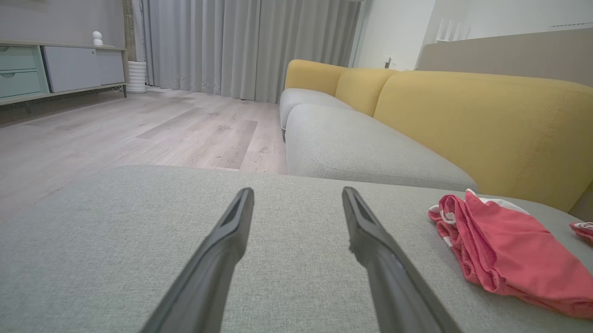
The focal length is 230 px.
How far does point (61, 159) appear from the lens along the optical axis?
1067 mm

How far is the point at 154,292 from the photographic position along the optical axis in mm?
186

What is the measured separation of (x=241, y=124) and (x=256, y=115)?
0.50 metres

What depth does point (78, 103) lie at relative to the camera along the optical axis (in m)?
1.93

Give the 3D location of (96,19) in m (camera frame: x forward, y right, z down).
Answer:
(2.188, -2.045, -1.606)

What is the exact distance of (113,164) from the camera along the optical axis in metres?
1.10

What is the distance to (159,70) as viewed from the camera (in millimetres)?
3227

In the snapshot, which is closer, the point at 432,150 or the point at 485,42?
the point at 432,150

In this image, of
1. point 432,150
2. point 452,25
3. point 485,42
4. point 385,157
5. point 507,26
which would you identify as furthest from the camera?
point 452,25

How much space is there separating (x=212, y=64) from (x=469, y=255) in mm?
3778

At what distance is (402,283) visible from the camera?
0.205ft

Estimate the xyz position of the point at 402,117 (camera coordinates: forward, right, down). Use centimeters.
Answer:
(126.7, 59.6, -33.0)

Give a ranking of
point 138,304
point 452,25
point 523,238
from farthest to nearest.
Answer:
point 452,25, point 523,238, point 138,304

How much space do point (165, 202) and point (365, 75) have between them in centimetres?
197.3

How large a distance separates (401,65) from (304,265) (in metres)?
2.17

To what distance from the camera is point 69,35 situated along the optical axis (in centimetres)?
192.7

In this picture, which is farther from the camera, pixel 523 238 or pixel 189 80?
pixel 189 80

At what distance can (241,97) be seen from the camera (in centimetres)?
347.2

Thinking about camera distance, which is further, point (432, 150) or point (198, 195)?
point (432, 150)

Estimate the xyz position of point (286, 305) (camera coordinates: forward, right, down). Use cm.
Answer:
(19.2, -0.8, 11.1)

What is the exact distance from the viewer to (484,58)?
1.12 meters

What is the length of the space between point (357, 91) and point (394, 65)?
0.44m

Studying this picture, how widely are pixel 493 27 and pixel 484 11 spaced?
17.7cm
